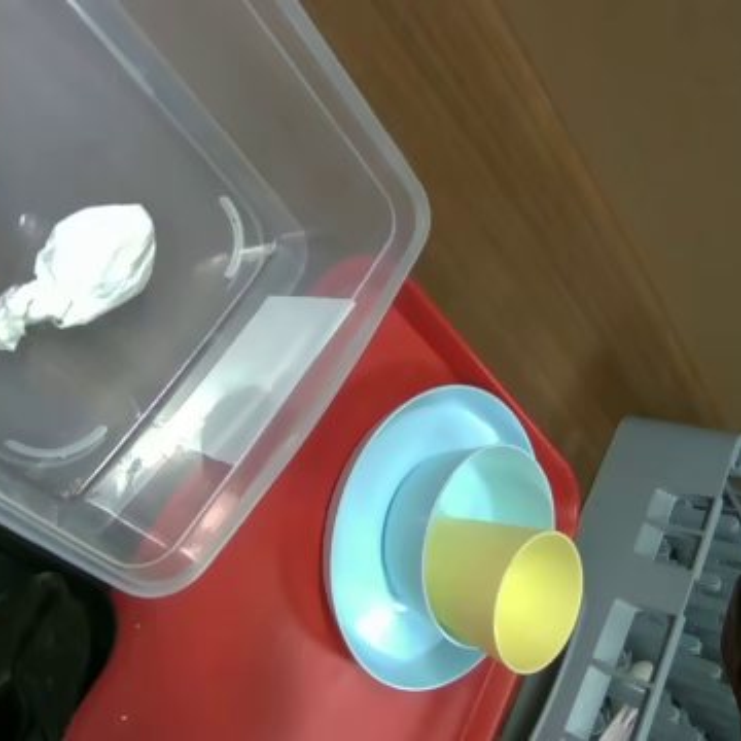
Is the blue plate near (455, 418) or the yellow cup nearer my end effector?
It's the yellow cup that's closer.
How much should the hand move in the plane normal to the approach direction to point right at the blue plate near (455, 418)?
Move 33 mm to the right and 142 mm down.
